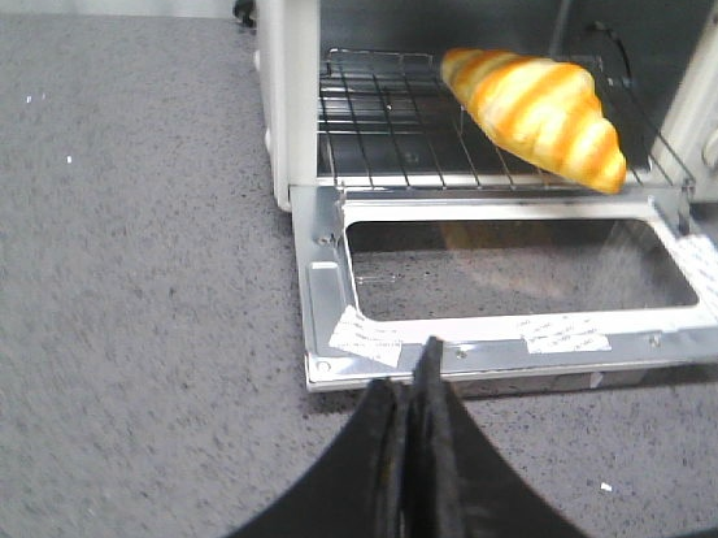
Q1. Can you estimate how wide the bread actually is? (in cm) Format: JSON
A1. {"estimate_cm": 6.4}

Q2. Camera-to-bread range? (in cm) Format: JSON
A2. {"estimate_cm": 39.7}

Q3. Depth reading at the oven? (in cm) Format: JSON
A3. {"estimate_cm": 45.1}

